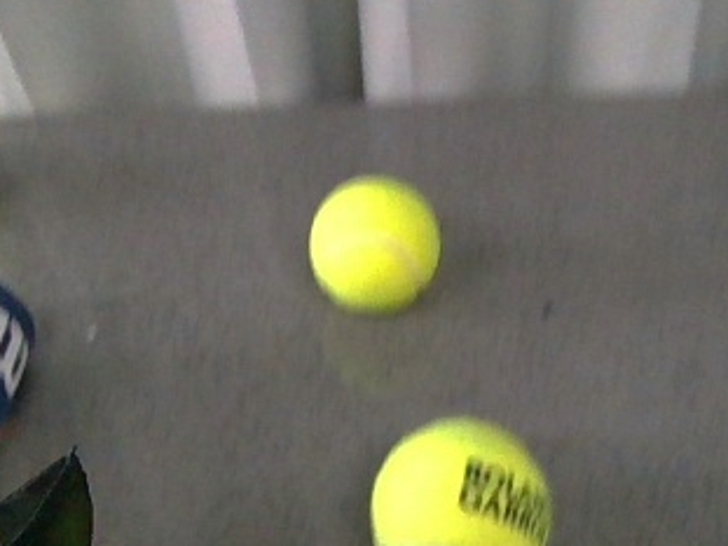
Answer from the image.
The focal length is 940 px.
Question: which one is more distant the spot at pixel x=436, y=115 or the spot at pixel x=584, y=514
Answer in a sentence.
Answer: The spot at pixel x=436, y=115 is further away.

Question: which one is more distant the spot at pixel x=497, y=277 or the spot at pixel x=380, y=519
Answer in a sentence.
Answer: The spot at pixel x=497, y=277 is further away.

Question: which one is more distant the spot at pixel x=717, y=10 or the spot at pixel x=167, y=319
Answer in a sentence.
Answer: The spot at pixel x=717, y=10 is further away.

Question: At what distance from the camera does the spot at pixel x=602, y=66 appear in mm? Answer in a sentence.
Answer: The depth is 663 mm.

